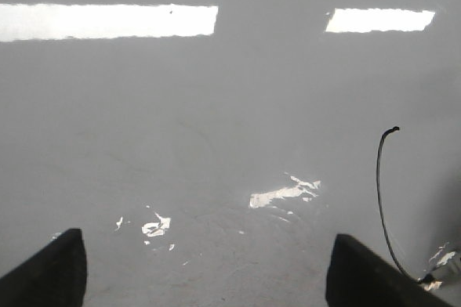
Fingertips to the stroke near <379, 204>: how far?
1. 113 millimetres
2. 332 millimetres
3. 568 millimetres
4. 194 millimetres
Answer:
4
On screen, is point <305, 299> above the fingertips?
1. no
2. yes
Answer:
1
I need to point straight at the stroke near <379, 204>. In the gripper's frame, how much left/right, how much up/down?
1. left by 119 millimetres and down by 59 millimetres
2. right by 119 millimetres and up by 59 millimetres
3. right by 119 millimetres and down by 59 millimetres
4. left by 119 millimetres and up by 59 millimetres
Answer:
3
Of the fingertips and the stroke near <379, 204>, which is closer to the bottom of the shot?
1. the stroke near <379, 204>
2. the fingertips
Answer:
2
